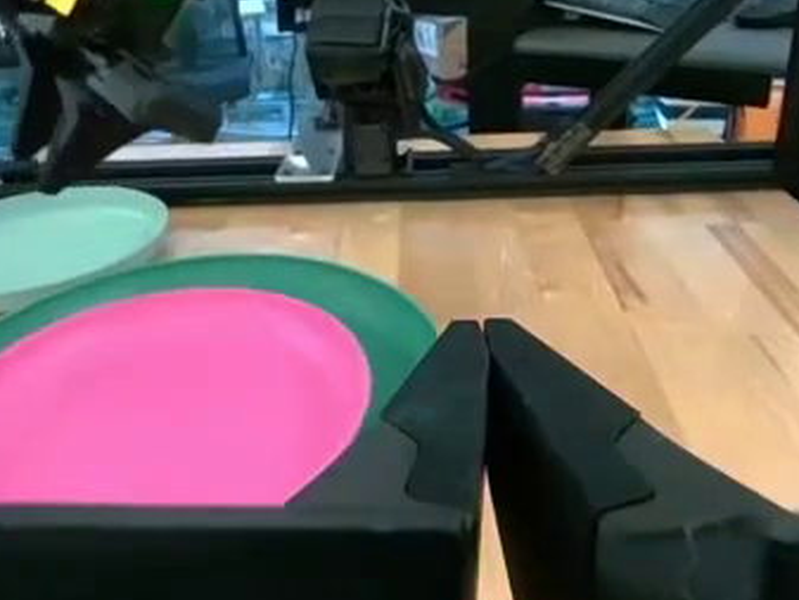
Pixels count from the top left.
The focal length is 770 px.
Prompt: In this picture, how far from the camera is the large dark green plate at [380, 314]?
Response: That's 41.8 cm.

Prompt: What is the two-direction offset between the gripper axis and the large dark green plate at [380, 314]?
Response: It's 2.5 cm left and 13.7 cm down in the gripper's frame.

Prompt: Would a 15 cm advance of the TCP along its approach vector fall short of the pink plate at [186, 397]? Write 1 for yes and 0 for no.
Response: 1

